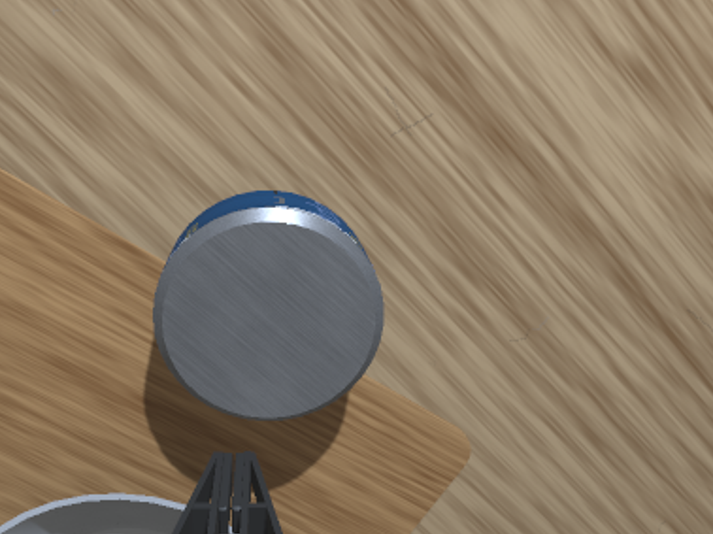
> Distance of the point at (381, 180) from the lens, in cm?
About 25 cm
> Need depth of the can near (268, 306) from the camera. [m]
About 0.22 m
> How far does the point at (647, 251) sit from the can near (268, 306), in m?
About 0.16 m
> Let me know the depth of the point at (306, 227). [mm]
About 212 mm
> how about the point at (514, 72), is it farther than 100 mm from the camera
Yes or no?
Yes
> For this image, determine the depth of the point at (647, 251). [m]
About 0.28 m
